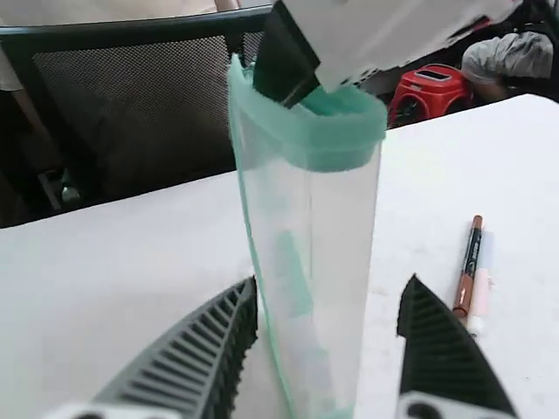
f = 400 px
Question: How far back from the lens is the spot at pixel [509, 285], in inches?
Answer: Approx. 12 inches

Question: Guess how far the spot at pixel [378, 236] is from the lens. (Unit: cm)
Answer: Approx. 34 centimeters

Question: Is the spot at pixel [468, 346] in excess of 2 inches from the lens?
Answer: Yes

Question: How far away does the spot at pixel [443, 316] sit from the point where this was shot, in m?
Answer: Approx. 0.10 meters

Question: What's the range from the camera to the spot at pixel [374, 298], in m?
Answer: Approx. 0.29 meters

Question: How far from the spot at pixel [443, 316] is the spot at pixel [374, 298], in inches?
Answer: Approx. 8 inches

